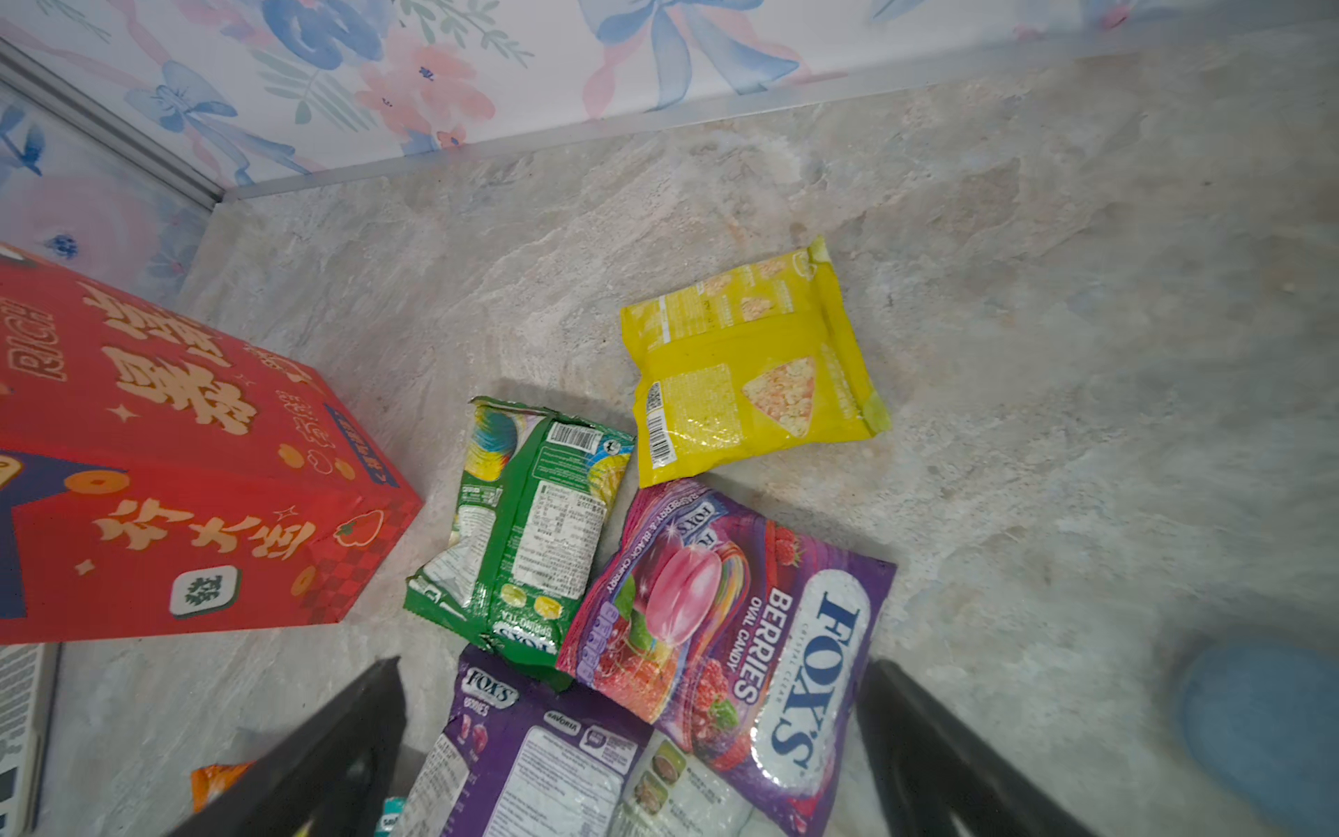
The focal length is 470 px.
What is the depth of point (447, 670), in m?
0.332
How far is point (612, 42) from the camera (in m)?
0.386
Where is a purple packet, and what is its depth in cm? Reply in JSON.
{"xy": [722, 623], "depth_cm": 24.5}
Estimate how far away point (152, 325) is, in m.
0.291
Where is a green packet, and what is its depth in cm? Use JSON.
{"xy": [499, 588], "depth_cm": 29.6}
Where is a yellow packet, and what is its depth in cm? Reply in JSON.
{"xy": [741, 347], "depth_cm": 28.2}
